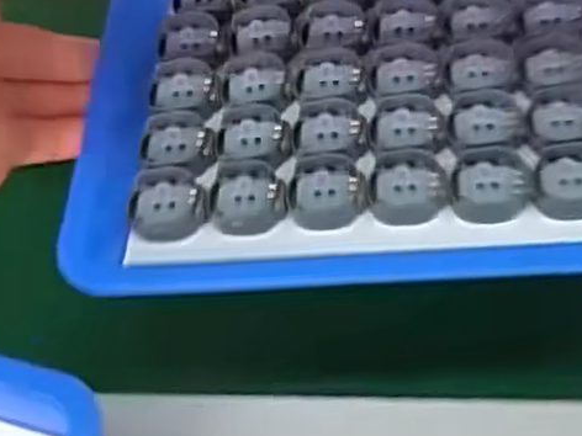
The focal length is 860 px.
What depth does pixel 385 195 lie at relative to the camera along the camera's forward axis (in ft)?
1.006

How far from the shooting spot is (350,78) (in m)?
0.334

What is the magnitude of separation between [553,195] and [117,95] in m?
0.170

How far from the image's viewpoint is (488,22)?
0.338 m

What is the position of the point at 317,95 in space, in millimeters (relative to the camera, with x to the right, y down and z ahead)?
(11, -48, 332)

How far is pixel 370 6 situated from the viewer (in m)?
0.351

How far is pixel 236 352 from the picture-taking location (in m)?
0.430

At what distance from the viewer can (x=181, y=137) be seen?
333mm

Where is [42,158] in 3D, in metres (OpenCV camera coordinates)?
(-0.089, -0.022, 0.323)

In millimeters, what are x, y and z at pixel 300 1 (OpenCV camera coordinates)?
(4, -91, 358)

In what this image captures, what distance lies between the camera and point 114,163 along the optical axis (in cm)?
32.5

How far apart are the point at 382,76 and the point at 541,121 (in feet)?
0.212

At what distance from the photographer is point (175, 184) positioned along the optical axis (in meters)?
0.321

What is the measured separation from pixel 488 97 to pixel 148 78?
0.449ft

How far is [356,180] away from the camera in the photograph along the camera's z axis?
309 mm

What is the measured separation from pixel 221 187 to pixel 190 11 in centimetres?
9.1
